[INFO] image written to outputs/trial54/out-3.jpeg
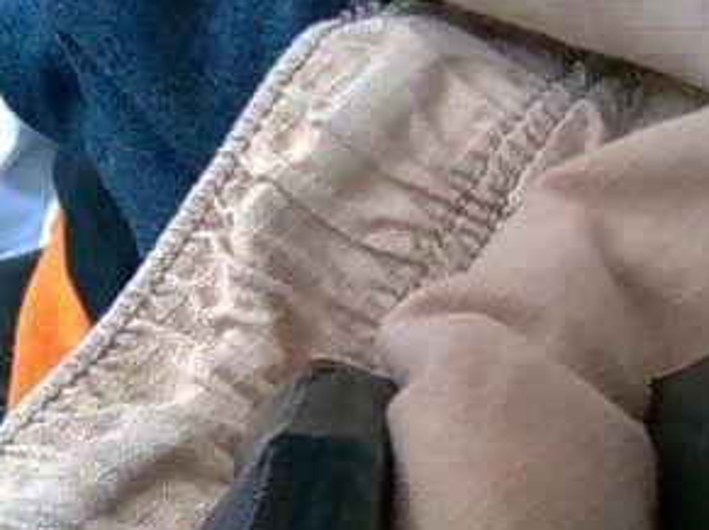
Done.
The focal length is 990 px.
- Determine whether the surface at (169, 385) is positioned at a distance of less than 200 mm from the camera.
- Yep.
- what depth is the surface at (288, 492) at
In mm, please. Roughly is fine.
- 66 mm.
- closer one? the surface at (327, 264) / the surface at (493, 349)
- The surface at (493, 349).
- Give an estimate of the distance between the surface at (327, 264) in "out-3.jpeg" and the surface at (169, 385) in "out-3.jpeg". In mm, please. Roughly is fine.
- 22 mm.
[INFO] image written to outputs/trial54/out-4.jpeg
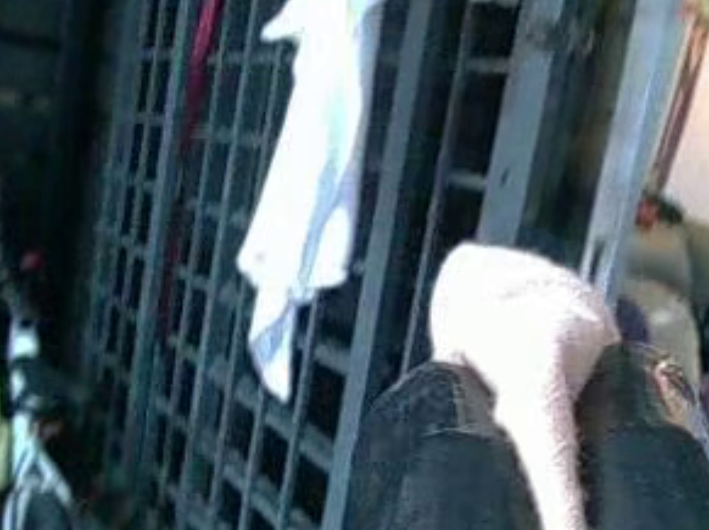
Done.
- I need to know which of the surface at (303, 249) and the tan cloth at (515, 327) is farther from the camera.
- The surface at (303, 249).
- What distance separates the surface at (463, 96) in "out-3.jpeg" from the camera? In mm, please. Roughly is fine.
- 112 mm.
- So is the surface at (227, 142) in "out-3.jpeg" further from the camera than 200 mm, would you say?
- Nope.
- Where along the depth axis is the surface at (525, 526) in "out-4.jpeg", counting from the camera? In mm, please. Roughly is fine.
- 65 mm.
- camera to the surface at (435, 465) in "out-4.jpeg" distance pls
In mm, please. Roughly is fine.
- 69 mm.
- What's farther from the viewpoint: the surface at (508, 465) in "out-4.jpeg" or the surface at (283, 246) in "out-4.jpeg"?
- The surface at (283, 246) in "out-4.jpeg".
